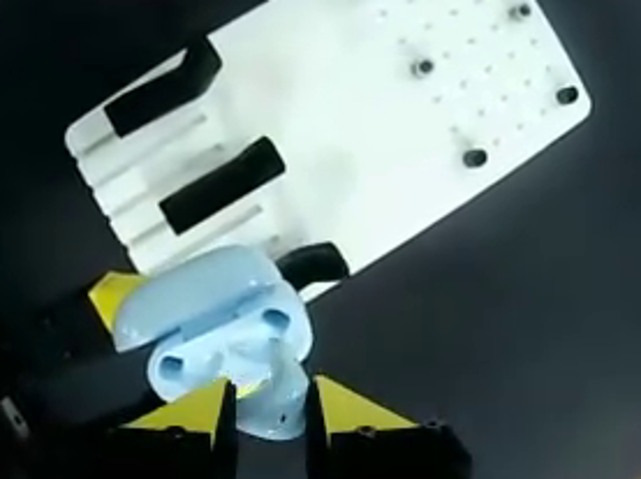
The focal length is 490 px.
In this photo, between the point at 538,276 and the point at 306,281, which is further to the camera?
the point at 538,276

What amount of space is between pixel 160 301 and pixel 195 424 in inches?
1.85

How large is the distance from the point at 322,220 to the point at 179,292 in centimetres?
15.5

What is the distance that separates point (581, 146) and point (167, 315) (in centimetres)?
27.8

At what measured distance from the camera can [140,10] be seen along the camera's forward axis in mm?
254

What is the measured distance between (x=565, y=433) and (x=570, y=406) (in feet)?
0.079

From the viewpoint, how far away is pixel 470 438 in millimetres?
305

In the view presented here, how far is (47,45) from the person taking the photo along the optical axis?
251 mm

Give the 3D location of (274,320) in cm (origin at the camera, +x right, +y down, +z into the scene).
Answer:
(-1.2, 2.2, 13.1)

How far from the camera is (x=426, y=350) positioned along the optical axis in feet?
0.959

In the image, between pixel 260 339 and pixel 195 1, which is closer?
pixel 260 339

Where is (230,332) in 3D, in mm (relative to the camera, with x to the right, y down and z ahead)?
(-24, 25, 128)

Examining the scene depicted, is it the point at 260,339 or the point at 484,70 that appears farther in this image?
the point at 484,70

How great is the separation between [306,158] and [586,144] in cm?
18.6

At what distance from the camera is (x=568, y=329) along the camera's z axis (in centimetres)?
30.1

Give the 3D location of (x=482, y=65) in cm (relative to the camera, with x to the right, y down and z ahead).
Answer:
(9.9, -10.3, 27.1)

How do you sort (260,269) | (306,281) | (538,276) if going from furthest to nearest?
(538,276)
(306,281)
(260,269)

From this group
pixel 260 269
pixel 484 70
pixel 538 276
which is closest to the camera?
pixel 260 269

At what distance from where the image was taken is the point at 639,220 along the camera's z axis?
0.296 meters

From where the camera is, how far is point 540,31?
27.2 centimetres

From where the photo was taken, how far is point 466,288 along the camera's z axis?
0.289m

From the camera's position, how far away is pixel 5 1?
0.244 m

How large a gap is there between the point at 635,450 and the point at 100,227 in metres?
0.441
